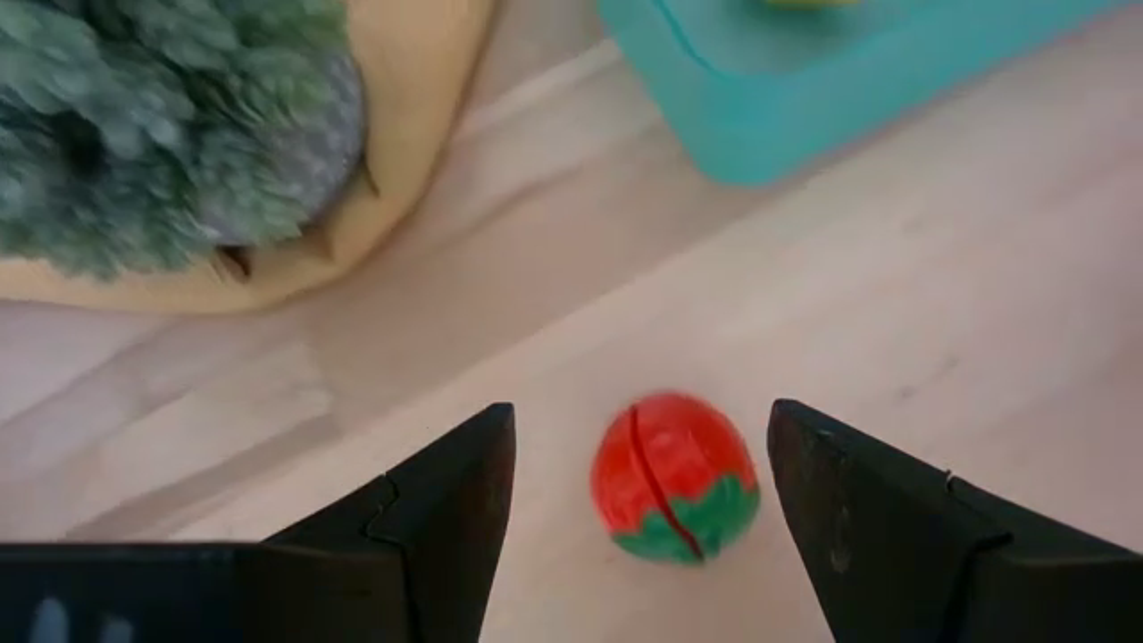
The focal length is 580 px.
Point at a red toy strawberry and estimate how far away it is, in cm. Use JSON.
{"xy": [672, 470], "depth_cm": 14.8}
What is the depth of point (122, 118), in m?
0.11
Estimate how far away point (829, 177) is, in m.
0.20
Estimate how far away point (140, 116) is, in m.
0.12
